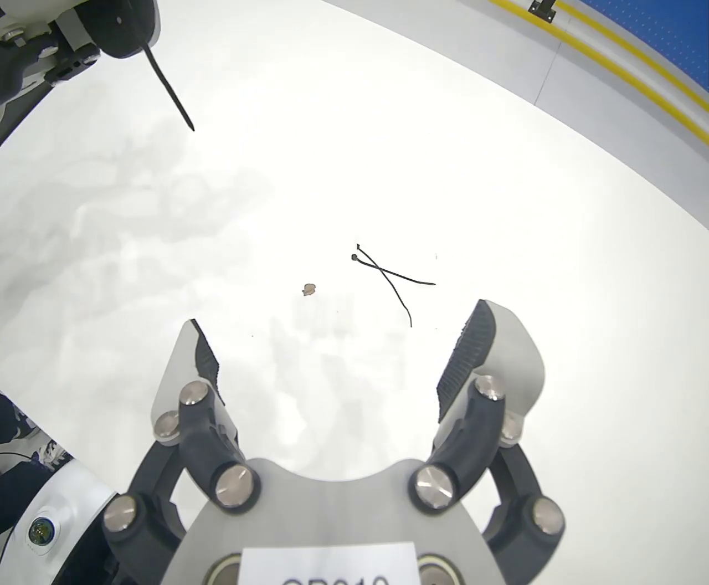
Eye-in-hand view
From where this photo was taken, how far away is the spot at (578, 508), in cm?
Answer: Roughly 23.0 cm.
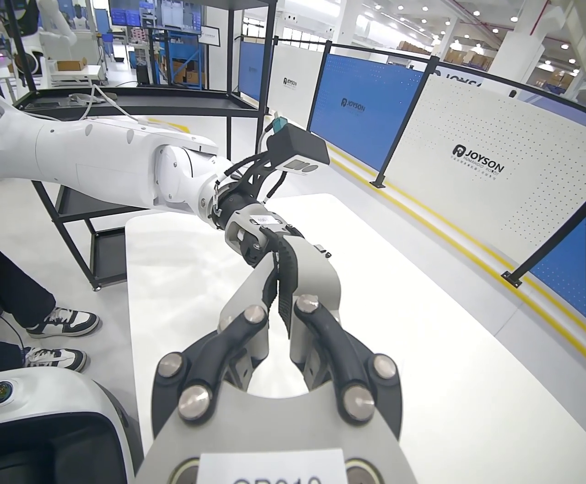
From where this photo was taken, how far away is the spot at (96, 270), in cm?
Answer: Roughly 89.5 cm.
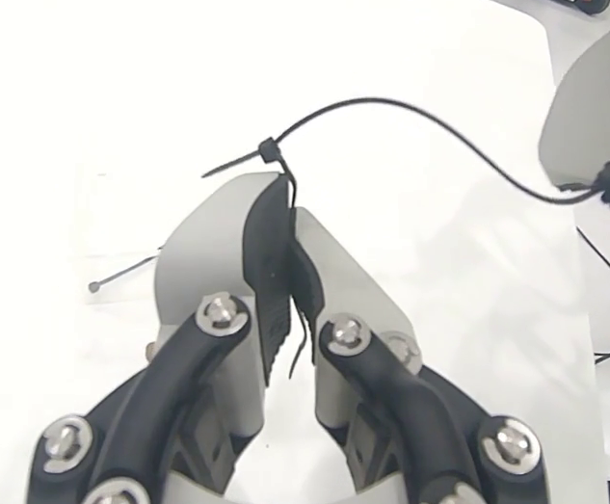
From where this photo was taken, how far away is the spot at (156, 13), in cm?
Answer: Roughly 39.2 cm.
